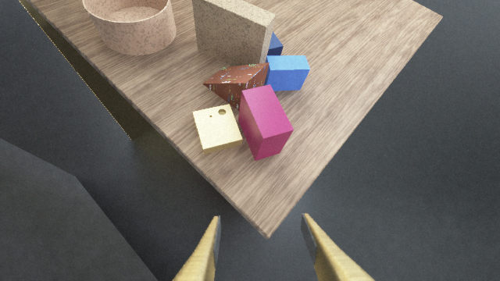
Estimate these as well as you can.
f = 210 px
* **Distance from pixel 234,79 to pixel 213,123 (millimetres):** 90
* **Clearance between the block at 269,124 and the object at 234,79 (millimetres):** 14
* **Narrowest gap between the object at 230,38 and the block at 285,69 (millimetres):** 10
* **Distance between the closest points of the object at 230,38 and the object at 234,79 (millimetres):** 13
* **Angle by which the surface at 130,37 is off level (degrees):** 90
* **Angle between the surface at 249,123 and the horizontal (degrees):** 90
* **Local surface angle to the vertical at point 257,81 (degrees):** 0
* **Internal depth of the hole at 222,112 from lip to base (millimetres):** 9
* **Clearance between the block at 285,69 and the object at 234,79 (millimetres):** 10
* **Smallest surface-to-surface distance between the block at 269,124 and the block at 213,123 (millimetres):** 10
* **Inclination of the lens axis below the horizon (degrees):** 62
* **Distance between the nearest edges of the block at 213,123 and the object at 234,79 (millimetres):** 13
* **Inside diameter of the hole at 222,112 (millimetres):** 15
